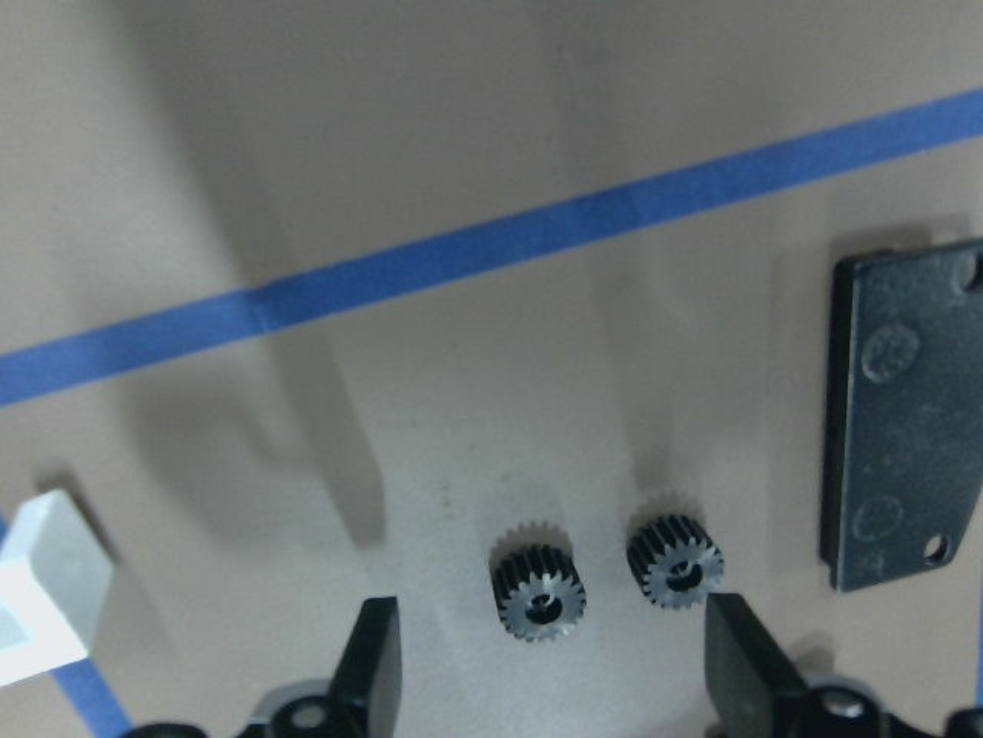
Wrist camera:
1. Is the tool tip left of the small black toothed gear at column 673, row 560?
yes
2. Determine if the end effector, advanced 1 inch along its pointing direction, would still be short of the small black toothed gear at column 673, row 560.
no
